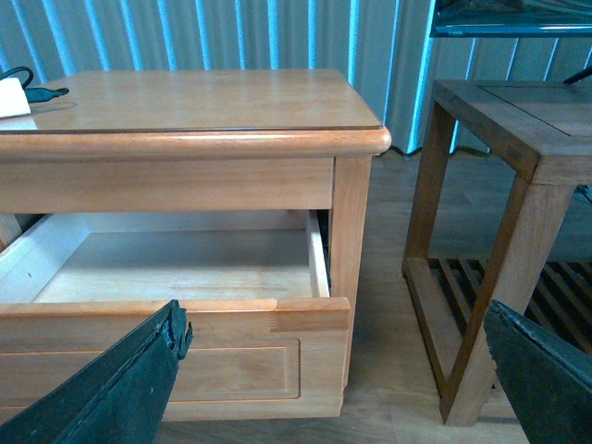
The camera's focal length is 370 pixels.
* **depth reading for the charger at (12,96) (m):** 0.377
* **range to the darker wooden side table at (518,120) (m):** 0.462
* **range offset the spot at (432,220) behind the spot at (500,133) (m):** 0.404
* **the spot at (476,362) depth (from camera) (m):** 0.521
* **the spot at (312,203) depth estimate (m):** 0.399
